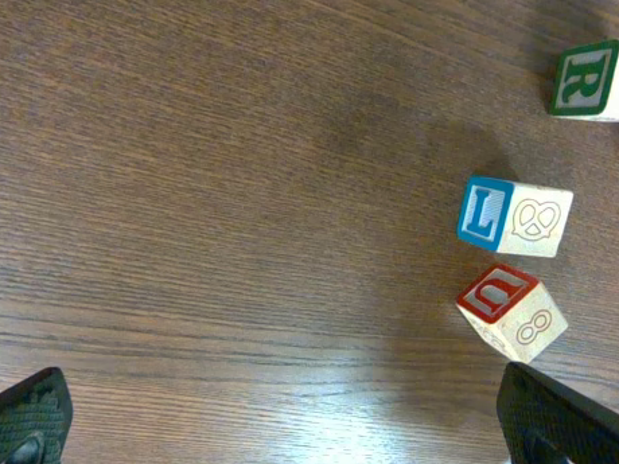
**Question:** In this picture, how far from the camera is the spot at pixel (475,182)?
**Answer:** 20.5 centimeters

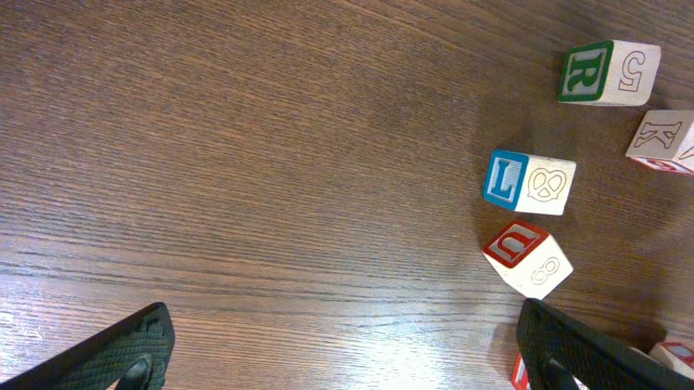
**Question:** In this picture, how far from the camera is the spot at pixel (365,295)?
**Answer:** 21.0 centimeters

